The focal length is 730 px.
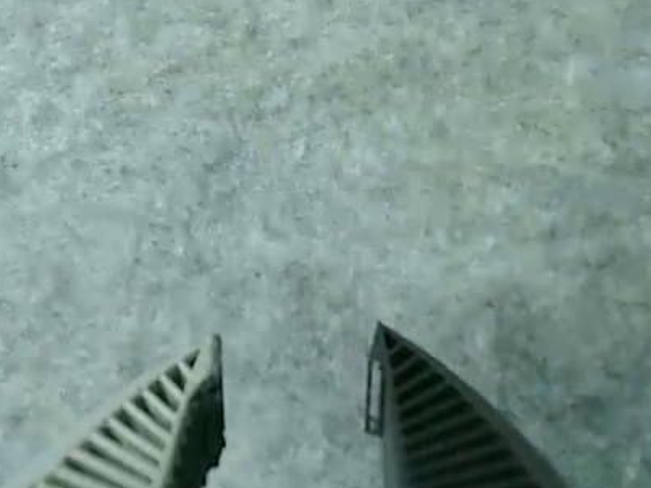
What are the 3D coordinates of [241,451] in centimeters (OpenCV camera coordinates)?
(-2.0, 4.8, 17.1)

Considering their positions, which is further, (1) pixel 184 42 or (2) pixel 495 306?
(1) pixel 184 42

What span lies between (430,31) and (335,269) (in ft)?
0.260

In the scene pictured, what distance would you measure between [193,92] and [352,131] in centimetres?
5.4

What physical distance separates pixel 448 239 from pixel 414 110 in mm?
41

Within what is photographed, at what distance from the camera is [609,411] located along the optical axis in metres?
0.158

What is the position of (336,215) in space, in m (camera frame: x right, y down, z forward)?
(0.003, -0.007, 0.193)

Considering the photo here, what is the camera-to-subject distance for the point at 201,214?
20.1 centimetres

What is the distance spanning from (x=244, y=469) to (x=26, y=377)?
6.7 centimetres

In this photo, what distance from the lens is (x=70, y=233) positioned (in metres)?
0.209

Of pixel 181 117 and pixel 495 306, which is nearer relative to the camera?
pixel 495 306

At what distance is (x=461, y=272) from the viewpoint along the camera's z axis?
0.179 m

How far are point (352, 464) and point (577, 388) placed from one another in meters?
0.052

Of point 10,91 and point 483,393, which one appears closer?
point 483,393

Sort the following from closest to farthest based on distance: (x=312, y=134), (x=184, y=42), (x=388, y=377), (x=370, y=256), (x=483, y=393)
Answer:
(x=388, y=377) → (x=483, y=393) → (x=370, y=256) → (x=312, y=134) → (x=184, y=42)

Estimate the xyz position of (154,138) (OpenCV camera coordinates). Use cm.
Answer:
(-5.2, -3.2, 21.7)

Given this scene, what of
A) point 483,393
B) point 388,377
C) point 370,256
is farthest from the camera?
point 370,256

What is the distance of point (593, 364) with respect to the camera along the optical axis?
0.535 ft

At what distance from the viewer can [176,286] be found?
194 mm

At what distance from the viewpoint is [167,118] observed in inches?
8.64

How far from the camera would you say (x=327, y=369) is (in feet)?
0.574

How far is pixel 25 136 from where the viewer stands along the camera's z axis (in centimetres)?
22.9

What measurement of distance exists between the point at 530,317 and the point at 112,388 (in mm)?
104
